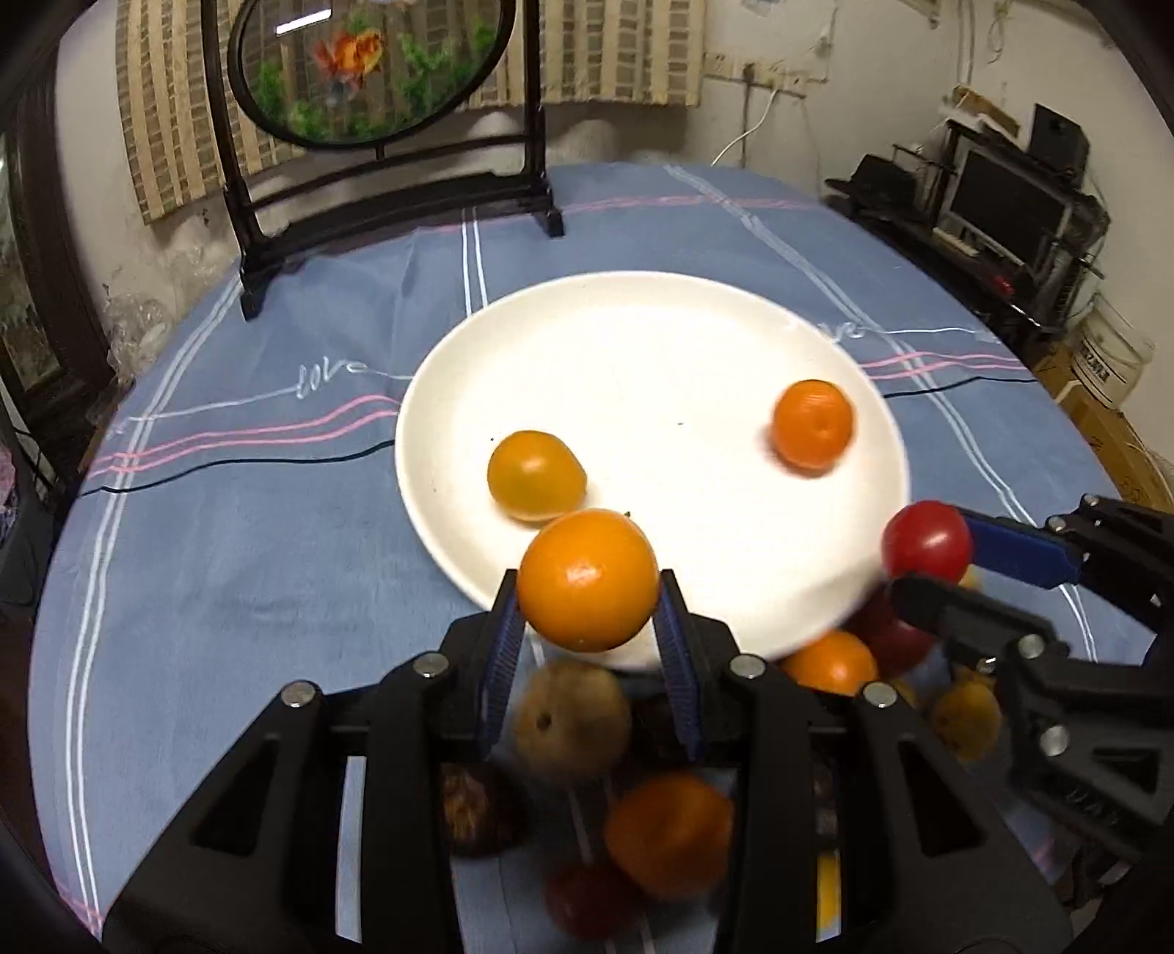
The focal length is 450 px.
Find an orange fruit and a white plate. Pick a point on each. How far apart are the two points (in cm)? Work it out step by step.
Orange fruit: pixel (588, 580), depth ≈ 9.9 cm
White plate: pixel (660, 337), depth ≈ 28.4 cm
Difference in the image plane ≈ 11.9 cm
Depth difference = 28.4 - 9.9 = 18.5 cm
Distance = √(difference in the image plane² + depth difference²) = √(11.9² + 18.5²) = 22.0 cm
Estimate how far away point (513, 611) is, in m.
0.101
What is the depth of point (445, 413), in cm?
22.4
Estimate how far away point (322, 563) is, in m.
0.186
